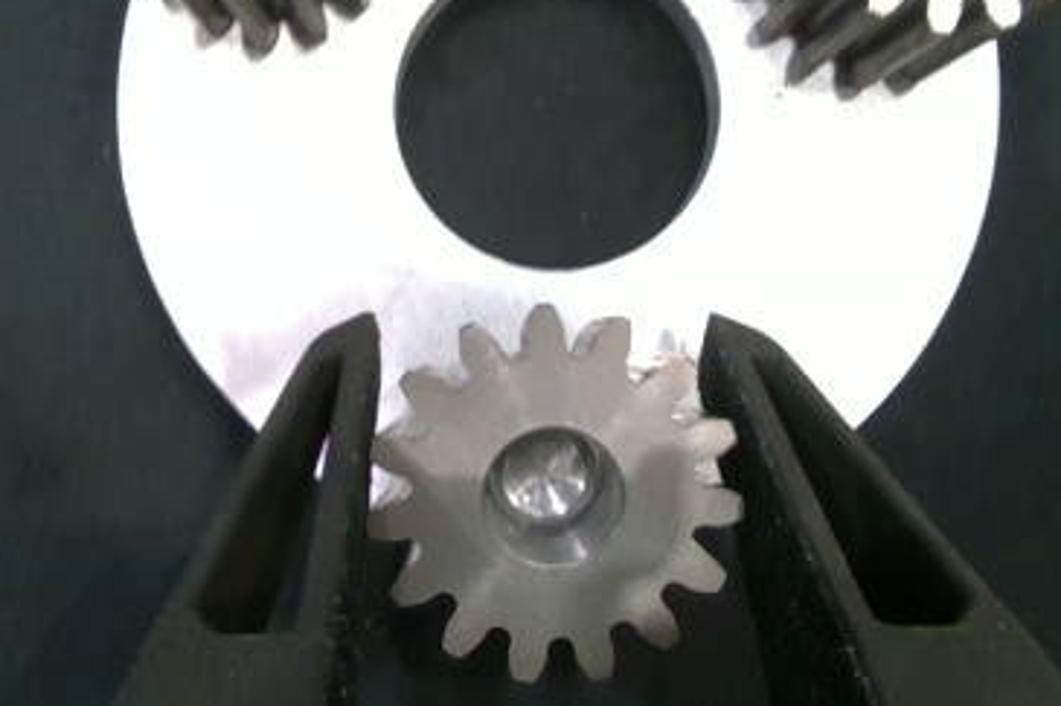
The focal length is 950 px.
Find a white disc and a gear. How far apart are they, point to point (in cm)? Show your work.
White disc: at (818, 245), depth ≈ 14.6 cm
Gear: at (559, 501), depth ≈ 11.1 cm
Difference across the image ≈ 5.7 cm
Depth difference = 14.6 - 11.1 = 3.5 cm
Distance = √(difference across the image² + depth difference²) = √(5.7² + 3.5²) = 6.7 cm
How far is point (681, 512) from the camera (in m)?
0.099
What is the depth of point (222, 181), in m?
0.146
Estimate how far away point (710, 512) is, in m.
0.099
